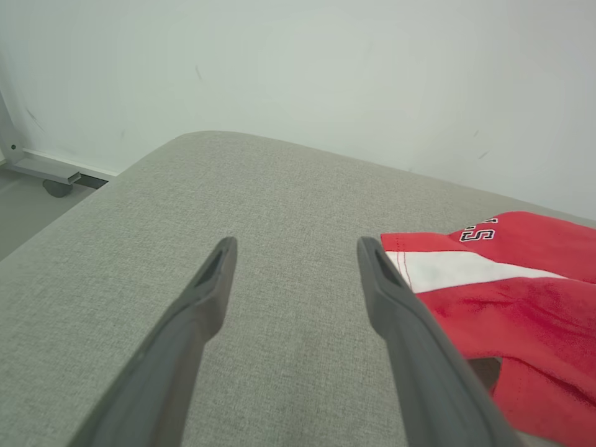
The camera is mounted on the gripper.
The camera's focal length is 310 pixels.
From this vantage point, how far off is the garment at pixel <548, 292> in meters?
0.192 m
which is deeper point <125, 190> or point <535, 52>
point <535, 52>
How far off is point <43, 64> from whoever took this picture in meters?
0.596 m
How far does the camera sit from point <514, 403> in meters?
0.170 m
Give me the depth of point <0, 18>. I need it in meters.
0.551 m
